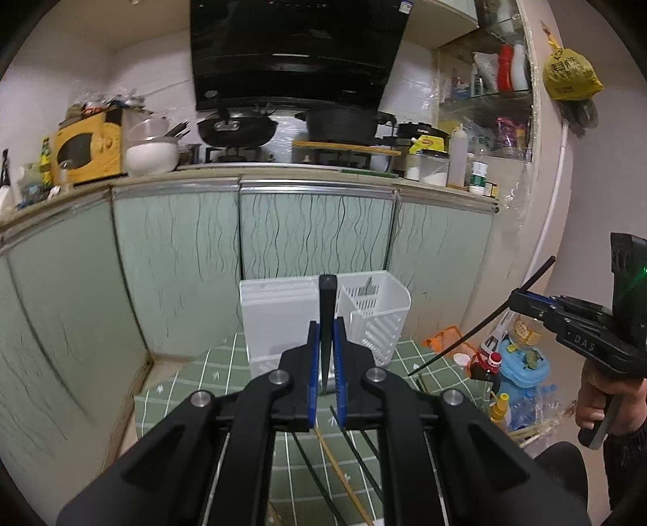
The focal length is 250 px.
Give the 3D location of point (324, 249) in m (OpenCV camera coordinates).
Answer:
(0.005, -0.057, 0.733)

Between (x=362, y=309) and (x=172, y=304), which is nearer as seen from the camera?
(x=362, y=309)

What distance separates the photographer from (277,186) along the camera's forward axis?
2.096 ft

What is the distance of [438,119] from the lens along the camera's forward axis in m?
1.08

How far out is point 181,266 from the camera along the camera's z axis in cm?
68.4

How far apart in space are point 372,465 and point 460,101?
1388 millimetres

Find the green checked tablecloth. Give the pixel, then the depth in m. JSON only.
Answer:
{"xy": [225, 363], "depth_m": 0.416}

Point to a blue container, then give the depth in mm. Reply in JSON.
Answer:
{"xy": [522, 363], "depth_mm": 664}

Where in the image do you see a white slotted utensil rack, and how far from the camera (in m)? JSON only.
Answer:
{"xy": [284, 307], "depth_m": 0.310}

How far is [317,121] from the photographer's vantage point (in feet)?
2.67

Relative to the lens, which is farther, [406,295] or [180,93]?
[180,93]

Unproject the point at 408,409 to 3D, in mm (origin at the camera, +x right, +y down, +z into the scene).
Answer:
(25, 41, 61)

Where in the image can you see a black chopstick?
(327, 300)

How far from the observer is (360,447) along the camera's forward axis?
288 mm

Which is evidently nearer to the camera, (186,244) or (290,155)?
(186,244)

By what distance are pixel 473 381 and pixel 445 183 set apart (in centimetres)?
63.0

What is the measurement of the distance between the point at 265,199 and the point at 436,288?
658 mm

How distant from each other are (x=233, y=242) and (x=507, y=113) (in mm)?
1144

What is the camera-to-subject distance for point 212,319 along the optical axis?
777mm

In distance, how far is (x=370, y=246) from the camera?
2.453 feet

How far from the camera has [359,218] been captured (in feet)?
2.32
